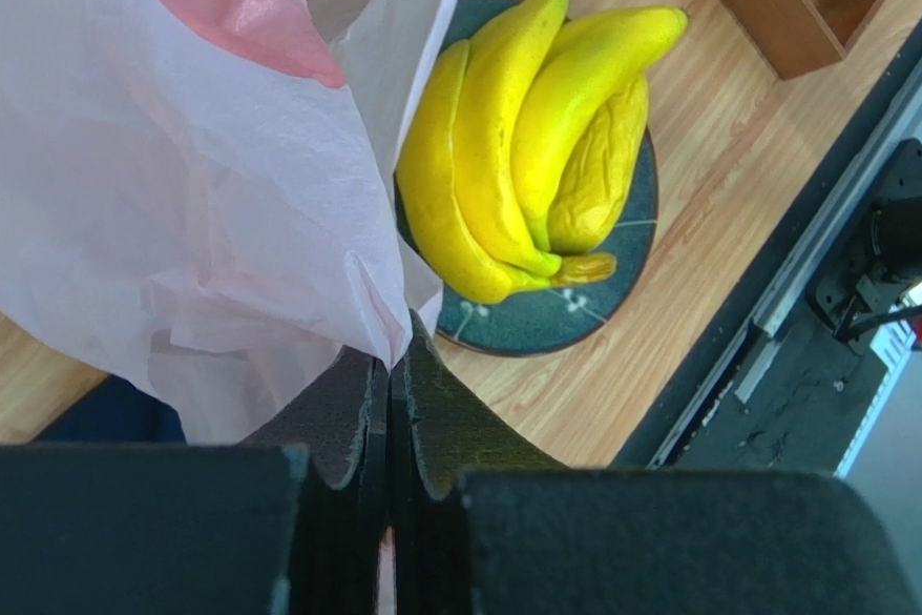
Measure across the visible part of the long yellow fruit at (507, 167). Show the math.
Physical size: about 13.3 cm
Edge pixels: (505, 260), (513, 6)
Size in pixels = sqrt((513 - 505)^2 + (260 - 6)^2) = 254 px
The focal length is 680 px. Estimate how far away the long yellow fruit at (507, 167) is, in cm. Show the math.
Distance from the camera = focal length * physical size / size in pixels = 680 * 13.3 / 254 = 35.6 cm
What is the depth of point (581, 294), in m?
0.407
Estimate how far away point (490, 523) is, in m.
0.034
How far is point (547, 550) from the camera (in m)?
0.032
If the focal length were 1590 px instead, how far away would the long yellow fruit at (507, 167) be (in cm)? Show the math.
Distance from the camera = focal length * physical size / size in pixels = 1590 * 13.3 / 254 = 83.3 cm
